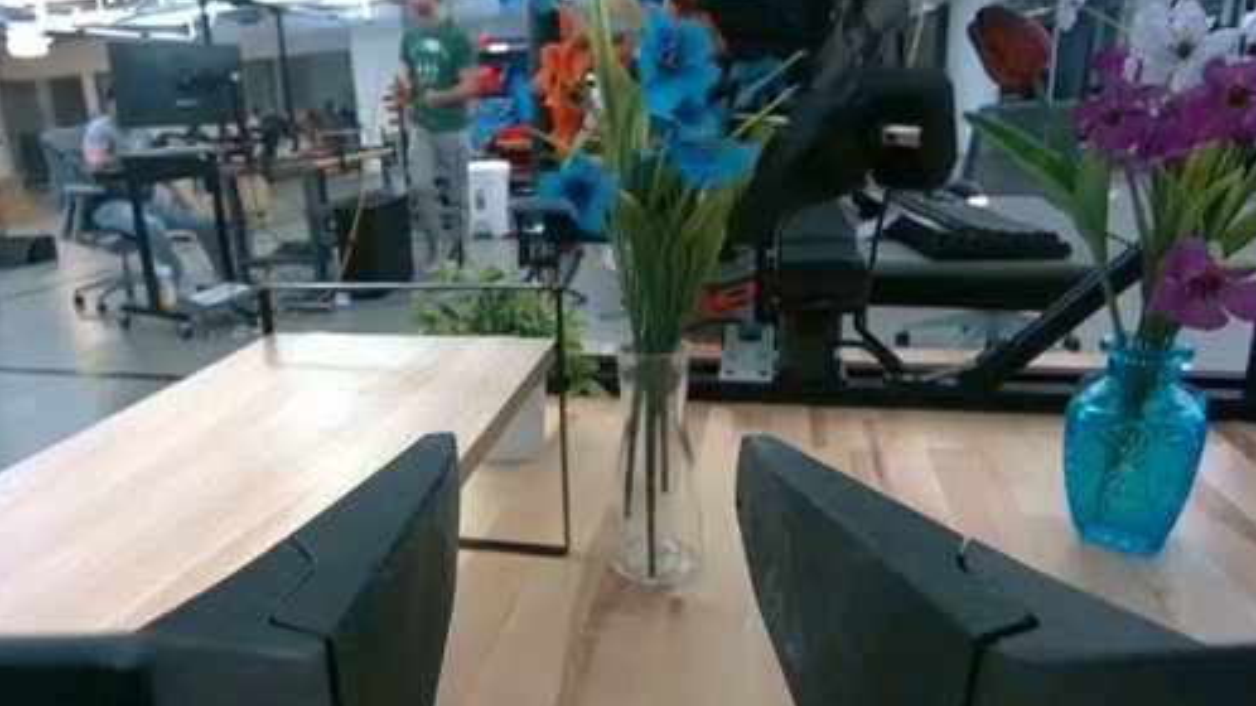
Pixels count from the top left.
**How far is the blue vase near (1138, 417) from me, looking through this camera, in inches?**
Estimated at 19.1 in.

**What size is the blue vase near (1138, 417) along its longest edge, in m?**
I'd say 0.129 m.

